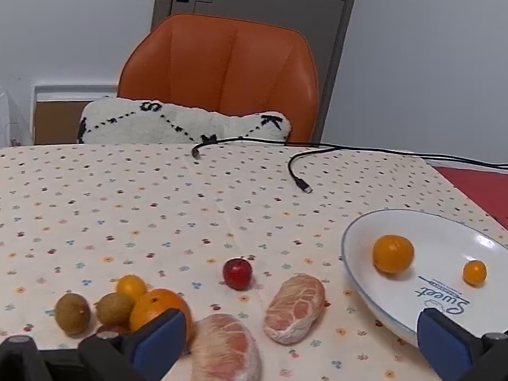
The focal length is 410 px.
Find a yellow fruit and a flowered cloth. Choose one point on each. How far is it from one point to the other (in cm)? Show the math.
Yellow fruit: pixel (394, 252), depth ~ 35.5 cm
Flowered cloth: pixel (36, 223), depth ~ 32.7 cm
Offset in the image plane ~ 33.7 cm
Depth offset = 35.5 - 32.7 = 2.8 cm
Straight-line distance = sqrt(offset in the image plane**2 + depth offset**2) = sqrt(33.7**2 + 2.8**2) = 33.8 cm
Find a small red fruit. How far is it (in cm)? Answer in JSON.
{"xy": [236, 270], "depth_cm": 31.6}
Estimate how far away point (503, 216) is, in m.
0.59
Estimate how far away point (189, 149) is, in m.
0.55
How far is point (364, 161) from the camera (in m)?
0.65
